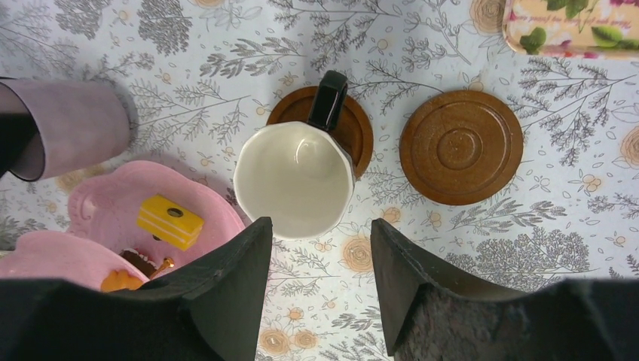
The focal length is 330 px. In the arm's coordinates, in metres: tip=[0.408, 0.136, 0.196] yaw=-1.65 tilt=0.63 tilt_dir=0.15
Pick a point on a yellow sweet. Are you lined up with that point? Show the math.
Yellow sweet: pixel (165, 218)
Where the gripper would land if it went straight down: (340, 183)
Gap right in the image ≈ -0.201 m
Gap up in the image ≈ -0.070 m
Image right, in the arm's axes = (cos(yaw), sin(yaw)) = (cos(-1.65), sin(-1.65)) = (-0.079, -0.997)
Image up, in the arm's axes = (-sin(yaw), cos(yaw)) = (0.997, -0.079)
Move = gap right × image right + gap up × image up = -0.201 × (-0.079, -0.997) + (-0.070) × (0.997, -0.079) = (-0.054, 0.206) m
Target = tip + move = (0.408, 0.136) + (-0.054, 0.206) = (0.354, 0.342) m
Distance to move = √((-0.054)² + 0.206²) = 0.213 m
Lined up (within 0.02 m)? 0.213 ≥ 0.02, so no
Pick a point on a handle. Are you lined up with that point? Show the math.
Handle: pixel (329, 99)
Where the gripper would land if it went straight down: (340, 183)
Gap right in the image ≈ -0.007 m
Gap up in the image ≈ 0.055 m
Image right, in the arm's axes = (cos(yaw), sin(yaw)) = (cos(-1.65), sin(-1.65)) = (-0.079, -0.997)
Image up, in the arm's axes = (-sin(yaw), cos(yaw)) = (0.997, -0.079)
Move = gap right × image right + gap up × image up = -0.007 × (-0.079, -0.997) + 0.055 × (0.997, -0.079) = (0.055, 0.003) m
Target = tip + move = (0.408, 0.136) + (0.055, 0.003) = (0.463, 0.139) m
Distance to move = √(0.055² + 0.003²) = 0.055 m
Lined up (within 0.02 m)? 0.055 ≥ 0.02, so no
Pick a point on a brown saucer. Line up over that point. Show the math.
Brown saucer: pixel (462, 137)
Where the gripper would land if it went straight down: (340, 183)
Gap right in the image ≈ 0.102 m
Gap up in the image ≈ 0.019 m
Image right, in the arm's axes = (cos(yaw), sin(yaw)) = (cos(-1.65), sin(-1.65)) = (-0.079, -0.997)
Image up, in the arm's axes = (-sin(yaw), cos(yaw)) = (0.997, -0.079)
Move = gap right × image right + gap up × image up = 0.102 × (-0.079, -0.997) + 0.019 × (0.997, -0.079) = (0.011, -0.103) m
Target = tip + move = (0.408, 0.136) + (0.011, -0.103) = (0.419, 0.033) m
Distance to move = √(0.011² + (-0.103)²) = 0.104 m
Lined up before moving (within 0.02 m)? 0.104 ≥ 0.02, so no
